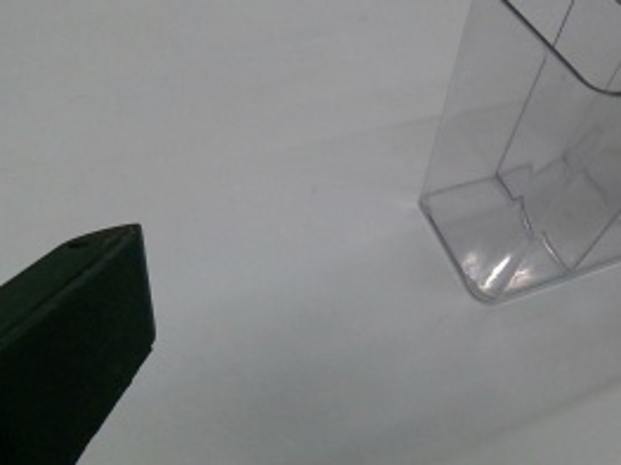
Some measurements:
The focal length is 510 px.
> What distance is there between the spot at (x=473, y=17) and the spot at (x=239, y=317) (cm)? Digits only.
13.0
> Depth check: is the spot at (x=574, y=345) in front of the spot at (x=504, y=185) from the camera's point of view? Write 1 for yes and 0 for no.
0
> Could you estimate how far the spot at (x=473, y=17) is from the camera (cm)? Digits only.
15.1
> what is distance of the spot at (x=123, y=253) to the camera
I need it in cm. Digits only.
8.4
